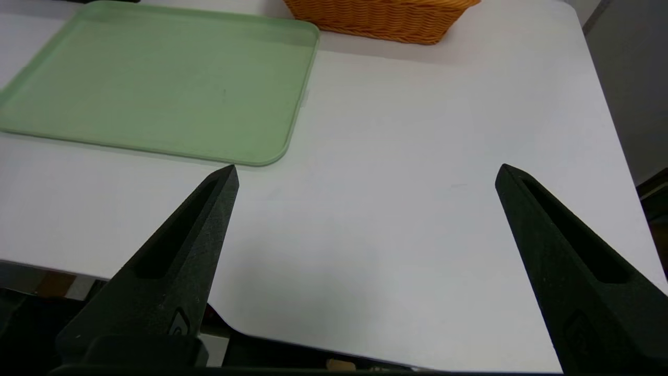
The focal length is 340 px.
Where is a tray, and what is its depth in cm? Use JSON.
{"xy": [157, 79], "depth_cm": 45.5}
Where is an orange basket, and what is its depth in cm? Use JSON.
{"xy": [384, 20], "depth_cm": 47.3}
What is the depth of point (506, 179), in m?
0.113
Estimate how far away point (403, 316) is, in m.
0.305
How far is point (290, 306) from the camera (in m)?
0.309
